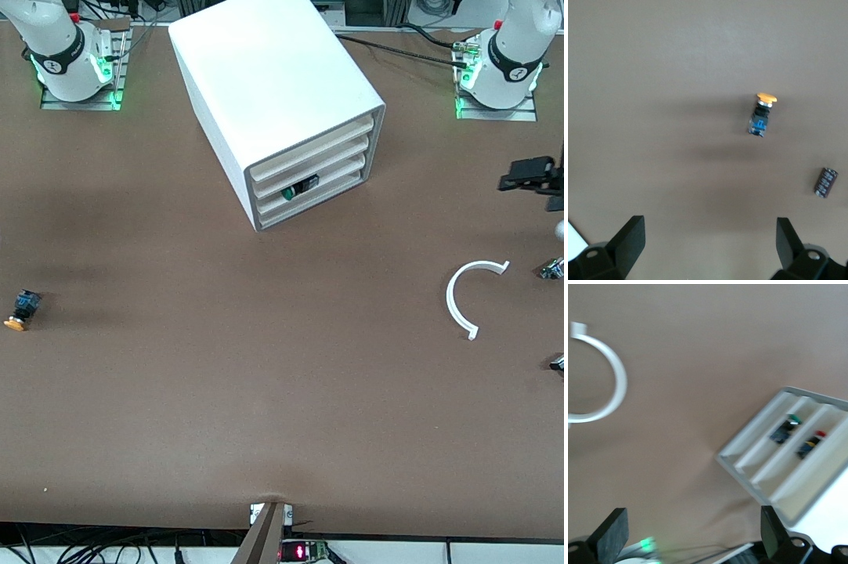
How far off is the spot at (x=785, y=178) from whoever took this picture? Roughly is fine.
Approx. 495 mm.
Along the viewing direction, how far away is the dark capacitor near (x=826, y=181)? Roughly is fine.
Approx. 465 mm.
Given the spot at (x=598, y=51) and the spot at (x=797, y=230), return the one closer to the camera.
The spot at (x=598, y=51).
